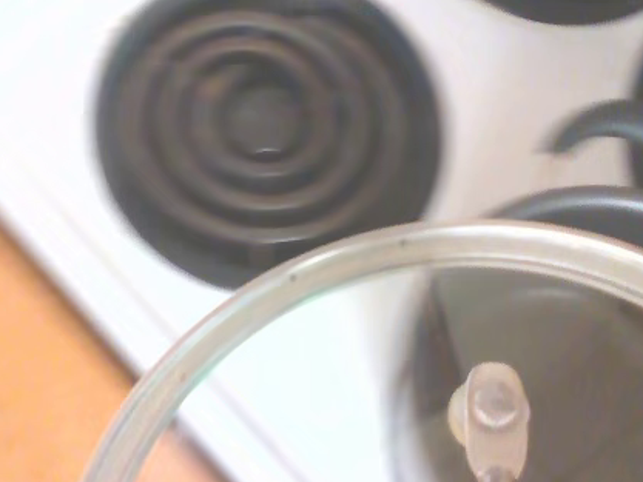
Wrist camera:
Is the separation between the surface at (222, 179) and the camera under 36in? Yes
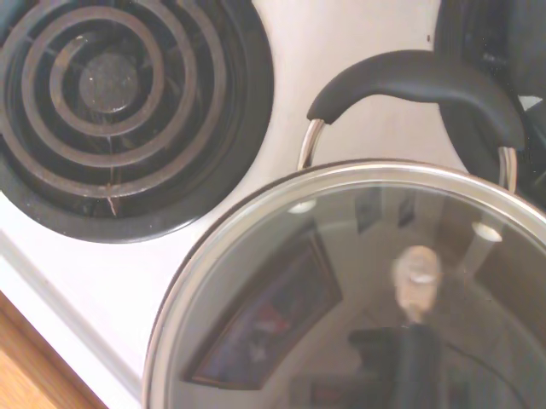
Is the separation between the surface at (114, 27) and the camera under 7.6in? No
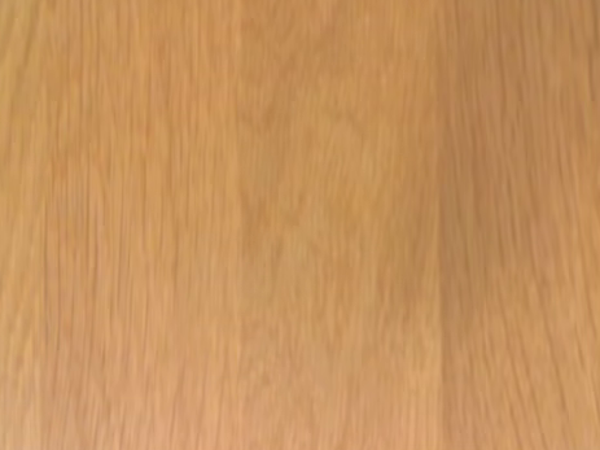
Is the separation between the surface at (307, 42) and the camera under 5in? No
